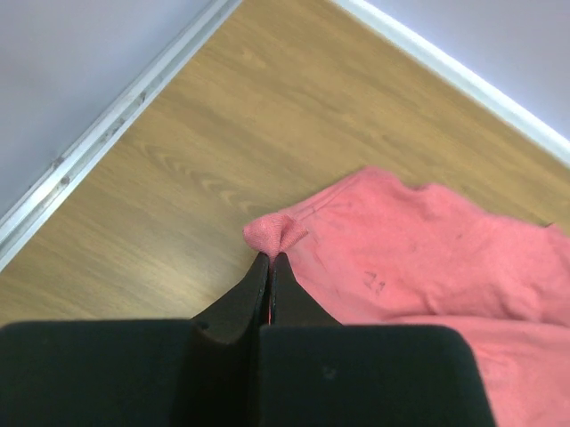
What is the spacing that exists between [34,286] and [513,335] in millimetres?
480

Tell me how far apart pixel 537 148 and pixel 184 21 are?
507mm

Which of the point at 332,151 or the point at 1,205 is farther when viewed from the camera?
the point at 332,151

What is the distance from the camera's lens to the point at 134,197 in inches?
12.79

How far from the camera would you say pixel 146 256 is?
0.314 m

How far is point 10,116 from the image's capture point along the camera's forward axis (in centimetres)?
27.6

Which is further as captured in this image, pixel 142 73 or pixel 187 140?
pixel 142 73

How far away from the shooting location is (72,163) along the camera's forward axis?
1.099 ft

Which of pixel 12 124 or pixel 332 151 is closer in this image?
pixel 12 124

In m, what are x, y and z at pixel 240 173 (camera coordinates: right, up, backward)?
(-0.049, 0.047, -0.359)

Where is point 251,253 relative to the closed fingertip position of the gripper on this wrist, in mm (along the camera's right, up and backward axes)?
(-29, -17, -191)

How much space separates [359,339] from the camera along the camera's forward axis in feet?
0.109

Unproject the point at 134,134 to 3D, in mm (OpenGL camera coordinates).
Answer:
(-151, 83, -341)

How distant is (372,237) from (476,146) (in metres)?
0.215

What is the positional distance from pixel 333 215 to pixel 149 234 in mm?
185

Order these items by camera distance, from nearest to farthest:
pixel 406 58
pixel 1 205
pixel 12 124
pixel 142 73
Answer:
pixel 12 124
pixel 1 205
pixel 142 73
pixel 406 58

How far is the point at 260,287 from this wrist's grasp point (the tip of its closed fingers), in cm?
4.7

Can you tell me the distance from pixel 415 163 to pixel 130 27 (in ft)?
1.134

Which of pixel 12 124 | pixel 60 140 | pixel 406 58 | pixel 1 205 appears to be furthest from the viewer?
pixel 406 58

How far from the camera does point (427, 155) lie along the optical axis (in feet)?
1.420

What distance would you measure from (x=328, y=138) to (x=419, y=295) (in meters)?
0.201

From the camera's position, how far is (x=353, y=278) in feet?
1.183

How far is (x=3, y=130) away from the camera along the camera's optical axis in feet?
0.910

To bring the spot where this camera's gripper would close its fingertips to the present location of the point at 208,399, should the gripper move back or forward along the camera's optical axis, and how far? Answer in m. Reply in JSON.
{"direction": "back", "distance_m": 0.103}

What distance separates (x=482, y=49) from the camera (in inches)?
18.29

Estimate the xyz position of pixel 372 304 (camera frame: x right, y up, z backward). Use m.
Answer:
(0.088, -0.089, -0.358)

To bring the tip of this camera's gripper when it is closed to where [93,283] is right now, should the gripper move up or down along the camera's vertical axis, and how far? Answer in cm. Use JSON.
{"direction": "down", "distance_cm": 3.9}
